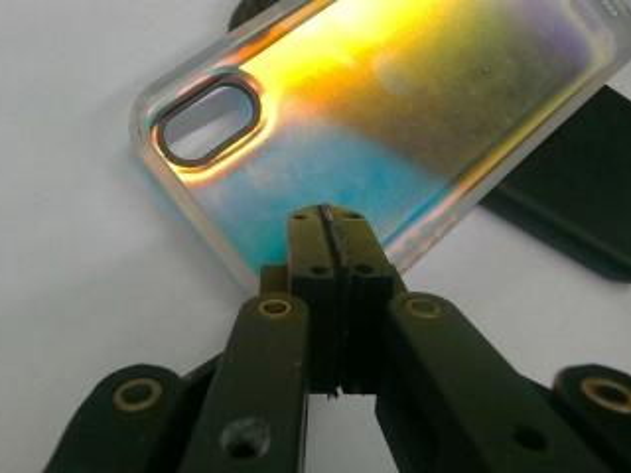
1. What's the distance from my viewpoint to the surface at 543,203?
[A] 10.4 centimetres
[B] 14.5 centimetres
[B] 14.5 centimetres
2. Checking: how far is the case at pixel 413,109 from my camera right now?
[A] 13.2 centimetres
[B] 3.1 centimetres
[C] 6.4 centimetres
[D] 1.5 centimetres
[A] 13.2 centimetres
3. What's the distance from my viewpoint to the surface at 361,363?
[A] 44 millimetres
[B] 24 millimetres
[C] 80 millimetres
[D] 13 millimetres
[C] 80 millimetres
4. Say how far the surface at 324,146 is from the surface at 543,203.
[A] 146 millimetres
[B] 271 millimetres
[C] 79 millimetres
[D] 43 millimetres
[C] 79 millimetres
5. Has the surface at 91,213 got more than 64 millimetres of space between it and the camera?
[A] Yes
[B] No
[A] Yes
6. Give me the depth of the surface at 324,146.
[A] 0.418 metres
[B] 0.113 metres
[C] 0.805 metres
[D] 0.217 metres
[B] 0.113 metres
